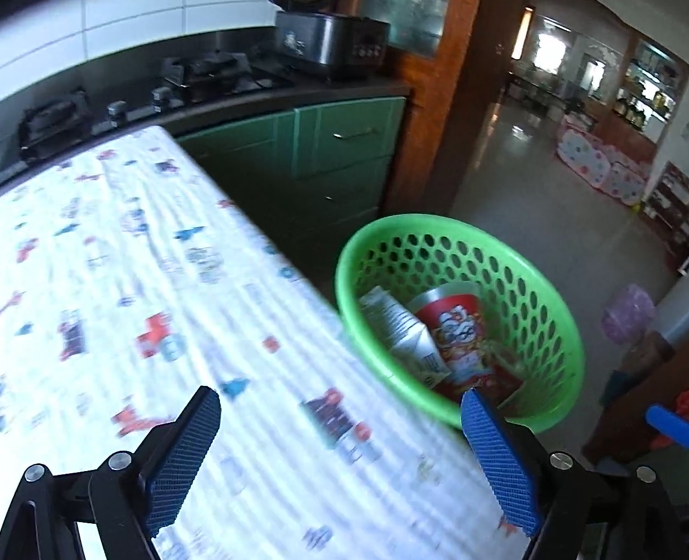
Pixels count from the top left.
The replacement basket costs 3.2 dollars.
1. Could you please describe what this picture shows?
A gripper is held over a table with a white patterned cloth, beside a green basket holding a few items, in a kitchen with a stove and green cabinets that opens onto another room.
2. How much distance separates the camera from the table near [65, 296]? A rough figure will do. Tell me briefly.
The range from the camera to the table near [65, 296] is 23 cm.
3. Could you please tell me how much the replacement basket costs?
The replacement basket costs 3.2 dollars.
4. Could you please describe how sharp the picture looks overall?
Slightly blurry and soft
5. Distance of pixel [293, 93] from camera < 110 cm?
Yes.
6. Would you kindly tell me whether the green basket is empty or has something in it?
The green basket has a few items in it.
